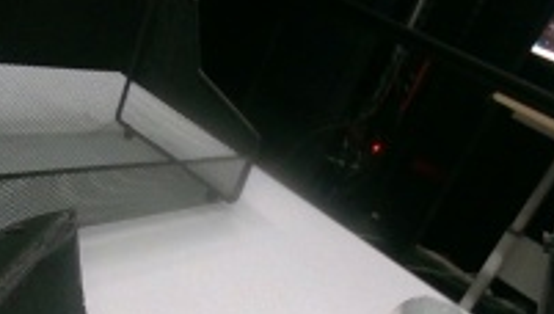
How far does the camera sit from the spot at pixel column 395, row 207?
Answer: 2.31 m
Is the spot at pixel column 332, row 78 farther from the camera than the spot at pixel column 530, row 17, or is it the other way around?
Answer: the spot at pixel column 530, row 17
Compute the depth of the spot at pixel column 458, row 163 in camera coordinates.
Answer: 2.11 m
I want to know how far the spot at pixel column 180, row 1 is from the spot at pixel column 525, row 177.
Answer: 1.80 m
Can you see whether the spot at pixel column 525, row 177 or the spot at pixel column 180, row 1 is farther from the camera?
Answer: the spot at pixel column 525, row 177
